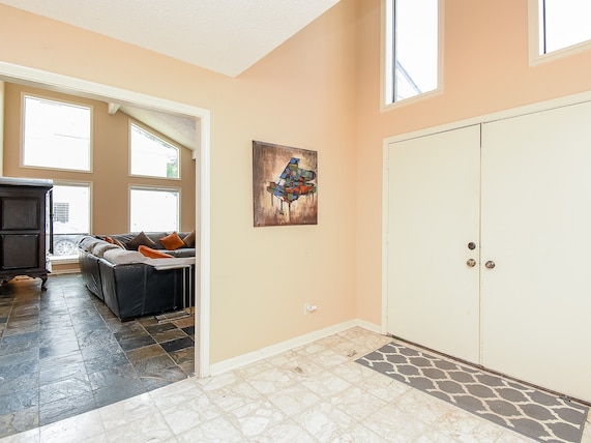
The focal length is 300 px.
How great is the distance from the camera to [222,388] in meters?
2.30

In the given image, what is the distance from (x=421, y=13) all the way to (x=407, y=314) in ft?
10.3

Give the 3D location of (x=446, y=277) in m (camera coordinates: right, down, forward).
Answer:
(1.42, 0.53, 2.88)

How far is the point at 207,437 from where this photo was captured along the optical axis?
178cm

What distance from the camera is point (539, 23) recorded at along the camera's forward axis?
92.1 inches

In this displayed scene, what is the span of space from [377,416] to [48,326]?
12.2 feet

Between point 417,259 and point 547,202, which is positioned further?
point 417,259

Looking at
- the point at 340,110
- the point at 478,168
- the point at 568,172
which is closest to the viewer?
the point at 568,172

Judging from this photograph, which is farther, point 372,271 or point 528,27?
point 372,271

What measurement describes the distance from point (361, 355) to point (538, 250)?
67.2 inches

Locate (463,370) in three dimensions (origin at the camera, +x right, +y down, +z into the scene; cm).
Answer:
(144, 128, 263)

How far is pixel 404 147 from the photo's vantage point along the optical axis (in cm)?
317

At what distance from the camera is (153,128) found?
27.2 ft

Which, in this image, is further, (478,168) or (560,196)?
(478,168)

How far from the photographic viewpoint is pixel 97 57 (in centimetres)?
198

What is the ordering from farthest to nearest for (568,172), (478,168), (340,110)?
(340,110) → (478,168) → (568,172)

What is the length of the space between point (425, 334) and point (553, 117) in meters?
2.14

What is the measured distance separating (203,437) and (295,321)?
1435 millimetres

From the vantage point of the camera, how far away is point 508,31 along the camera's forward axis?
248 cm

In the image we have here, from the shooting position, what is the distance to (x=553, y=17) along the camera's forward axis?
7.67 feet

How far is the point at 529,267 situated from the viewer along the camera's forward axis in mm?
2399

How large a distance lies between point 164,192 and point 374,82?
264 inches

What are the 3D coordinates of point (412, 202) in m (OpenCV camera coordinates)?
(1.19, -0.19, 3.11)
